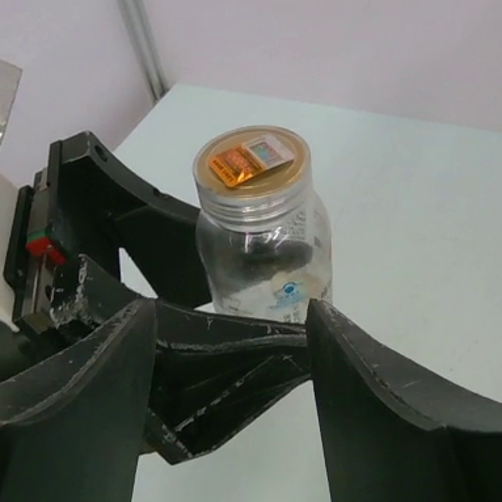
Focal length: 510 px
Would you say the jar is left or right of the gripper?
right
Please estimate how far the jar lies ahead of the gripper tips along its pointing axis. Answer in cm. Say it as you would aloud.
four centimetres
